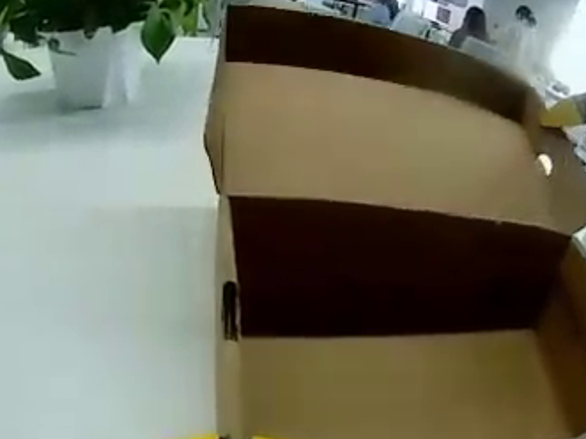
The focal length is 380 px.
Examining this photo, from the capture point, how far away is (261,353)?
0.690 ft

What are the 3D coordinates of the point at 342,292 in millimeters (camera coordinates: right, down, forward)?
(31, 44, 225)

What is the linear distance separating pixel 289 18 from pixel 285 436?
28.3 centimetres

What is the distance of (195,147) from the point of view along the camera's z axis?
421 millimetres

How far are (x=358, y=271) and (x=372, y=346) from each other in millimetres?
53

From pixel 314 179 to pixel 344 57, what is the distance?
0.134 meters

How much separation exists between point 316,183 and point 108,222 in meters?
0.192

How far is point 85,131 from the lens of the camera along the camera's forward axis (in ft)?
1.385

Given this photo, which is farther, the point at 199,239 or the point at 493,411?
the point at 199,239

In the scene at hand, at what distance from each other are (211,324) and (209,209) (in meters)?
0.127

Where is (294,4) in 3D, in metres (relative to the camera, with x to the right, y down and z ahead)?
(0.070, -1.613, 2.469)

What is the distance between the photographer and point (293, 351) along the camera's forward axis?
0.216m

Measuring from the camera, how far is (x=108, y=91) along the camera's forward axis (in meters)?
0.474

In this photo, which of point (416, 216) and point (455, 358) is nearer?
point (416, 216)

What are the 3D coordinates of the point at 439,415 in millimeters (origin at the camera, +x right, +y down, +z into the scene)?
(97, 117, 198)

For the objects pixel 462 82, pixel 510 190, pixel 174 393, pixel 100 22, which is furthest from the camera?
pixel 100 22

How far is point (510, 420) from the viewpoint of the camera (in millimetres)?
202

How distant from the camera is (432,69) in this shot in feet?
0.971

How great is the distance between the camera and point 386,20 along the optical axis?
2421 mm

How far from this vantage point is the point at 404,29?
2.454m

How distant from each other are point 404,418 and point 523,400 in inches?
4.36

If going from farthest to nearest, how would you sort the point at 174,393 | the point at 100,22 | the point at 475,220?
1. the point at 100,22
2. the point at 475,220
3. the point at 174,393

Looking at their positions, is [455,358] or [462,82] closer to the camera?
[455,358]
